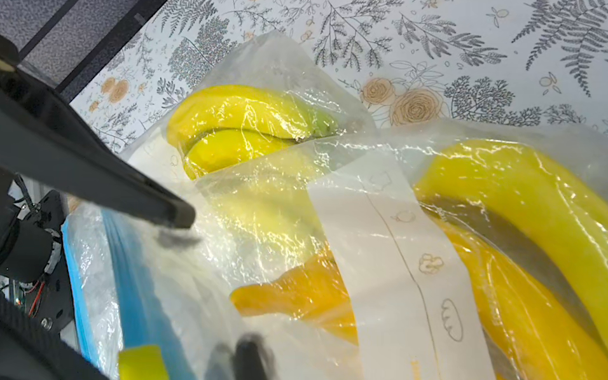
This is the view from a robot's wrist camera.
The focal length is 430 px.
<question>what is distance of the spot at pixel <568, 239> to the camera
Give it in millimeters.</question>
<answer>231 mm</answer>
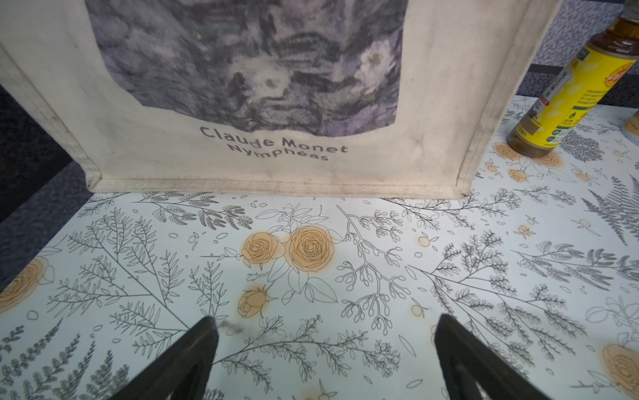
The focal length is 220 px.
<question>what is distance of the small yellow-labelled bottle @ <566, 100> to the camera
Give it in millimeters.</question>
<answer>214 mm</answer>
